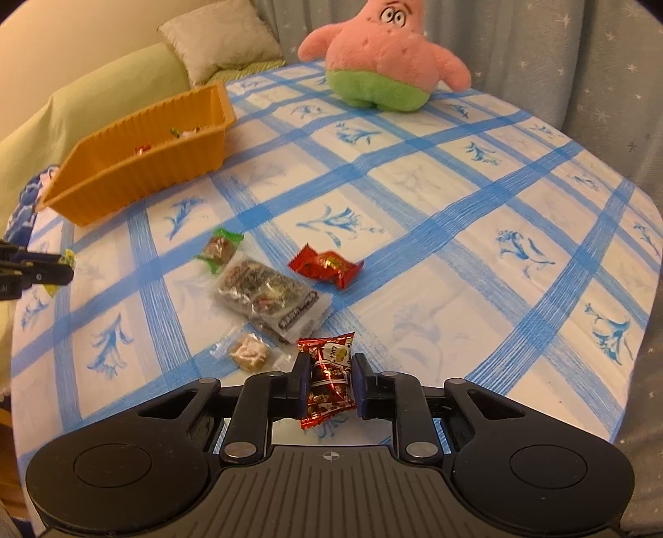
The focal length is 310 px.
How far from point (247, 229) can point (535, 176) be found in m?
0.342

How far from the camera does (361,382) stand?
103 millimetres

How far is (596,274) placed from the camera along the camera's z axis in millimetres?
214

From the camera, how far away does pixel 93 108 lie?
84.1 centimetres

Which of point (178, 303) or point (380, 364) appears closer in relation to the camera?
point (380, 364)

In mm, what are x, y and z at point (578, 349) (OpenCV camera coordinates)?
(188, 48, 177)

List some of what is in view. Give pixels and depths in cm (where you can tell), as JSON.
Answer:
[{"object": "clear-wrapped sweet", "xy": [248, 352]}, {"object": "grey nut packet", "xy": [270, 298], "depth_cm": 19.8}, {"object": "green-wrapped candy", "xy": [220, 250], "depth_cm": 24.1}, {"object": "red candy", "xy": [327, 266], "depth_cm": 21.6}, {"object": "dark red snack packet", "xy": [330, 380], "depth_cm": 13.2}]

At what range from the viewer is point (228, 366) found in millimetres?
194

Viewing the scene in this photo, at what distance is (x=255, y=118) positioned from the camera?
0.421 m

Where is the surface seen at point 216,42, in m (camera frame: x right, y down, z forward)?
(-0.457, -0.975, 0.890)

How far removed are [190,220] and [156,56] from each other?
1.261 metres

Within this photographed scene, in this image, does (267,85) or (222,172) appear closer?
(222,172)

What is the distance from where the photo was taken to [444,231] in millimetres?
254

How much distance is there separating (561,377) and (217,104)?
19.83 inches

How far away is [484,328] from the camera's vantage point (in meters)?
0.198

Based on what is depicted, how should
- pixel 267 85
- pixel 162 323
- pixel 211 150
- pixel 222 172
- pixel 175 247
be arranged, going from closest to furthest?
pixel 162 323
pixel 175 247
pixel 211 150
pixel 222 172
pixel 267 85

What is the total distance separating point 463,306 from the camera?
0.210 meters

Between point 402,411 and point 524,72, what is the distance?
25.23 inches
